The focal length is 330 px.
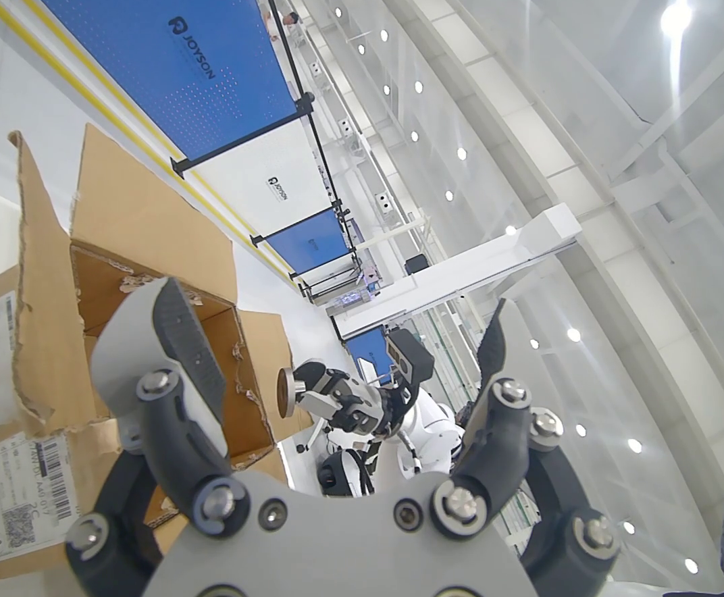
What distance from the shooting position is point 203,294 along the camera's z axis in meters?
0.44

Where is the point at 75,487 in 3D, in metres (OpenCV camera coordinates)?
(-0.183, 0.122, 0.189)

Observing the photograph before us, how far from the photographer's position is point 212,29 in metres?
1.62

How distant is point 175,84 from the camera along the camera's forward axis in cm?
181.6

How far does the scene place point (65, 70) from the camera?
4.625 feet

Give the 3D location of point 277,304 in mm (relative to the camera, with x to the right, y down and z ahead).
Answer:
(-998, 75, 3820)

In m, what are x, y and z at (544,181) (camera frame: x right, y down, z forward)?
(3.178, -2.052, 5.674)

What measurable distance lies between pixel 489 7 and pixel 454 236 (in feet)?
15.35

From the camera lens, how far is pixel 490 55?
6.08 meters

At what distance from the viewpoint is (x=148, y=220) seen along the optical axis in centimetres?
34.4

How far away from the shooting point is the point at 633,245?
17.359 feet

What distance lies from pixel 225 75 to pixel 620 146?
5.85m

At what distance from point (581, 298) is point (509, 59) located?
4786 millimetres

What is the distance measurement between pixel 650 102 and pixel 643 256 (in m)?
2.31

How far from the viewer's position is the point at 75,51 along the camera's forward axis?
1467 millimetres

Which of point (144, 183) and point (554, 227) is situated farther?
point (554, 227)

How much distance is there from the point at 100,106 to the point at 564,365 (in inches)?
305.72

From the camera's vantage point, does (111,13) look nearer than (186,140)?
Yes

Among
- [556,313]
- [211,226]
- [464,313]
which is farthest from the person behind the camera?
[464,313]

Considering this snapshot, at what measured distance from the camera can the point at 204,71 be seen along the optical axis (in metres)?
1.81

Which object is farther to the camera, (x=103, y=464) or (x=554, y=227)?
(x=554, y=227)

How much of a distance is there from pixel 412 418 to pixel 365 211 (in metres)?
7.94

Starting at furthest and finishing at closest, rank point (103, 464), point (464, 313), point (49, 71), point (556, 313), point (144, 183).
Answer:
point (464, 313)
point (556, 313)
point (49, 71)
point (144, 183)
point (103, 464)
